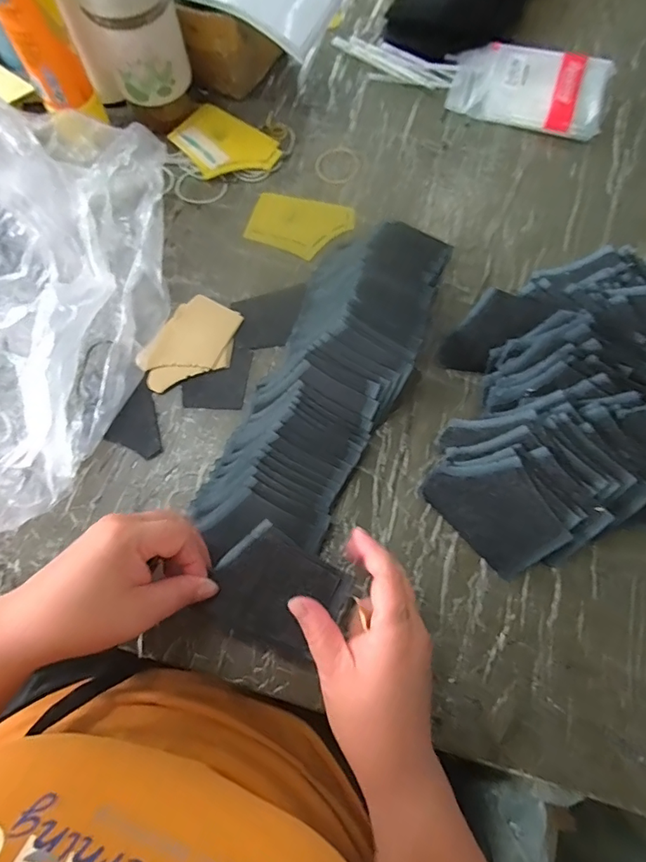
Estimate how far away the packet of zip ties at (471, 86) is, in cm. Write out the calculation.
Edges: (333, 44), (606, 94)
True span ~ 32.6 cm
Span in pixels = sqrt((606 - 333)**2 + (94 - 44)**2) = 278 px
Focal length ~ 470 px
Depth = focal length * true span / span in pixels = 470 * 32.6 / 278 = 55.1 cm
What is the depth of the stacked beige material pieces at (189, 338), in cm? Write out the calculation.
Edges: (227, 307), (155, 393)
True span ~ 10.6 cm
Span in pixels = sqrt((227 - 155)**2 + (393 - 307)**2) = 112 px
Depth = focal length * true span / span in pixels = 470 * 10.6 / 112 = 44.5 cm
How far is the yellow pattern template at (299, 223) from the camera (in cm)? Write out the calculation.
Edges: (252, 212), (352, 229)
True span ~ 10.9 cm
Span in pixels = sqrt((352 - 252)**2 + (229 - 212)**2) = 101 px
Depth = focal length * true span / span in pixels = 470 * 10.9 / 101 = 50.7 cm
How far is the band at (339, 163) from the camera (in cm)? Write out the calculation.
Edges: (314, 165), (359, 165)
True span ~ 5.0 cm
Span in pixels = 359 - 314 = 45 px
Depth = focal length * true span / span in pixels = 470 * 5.0 / 45 = 52.2 cm
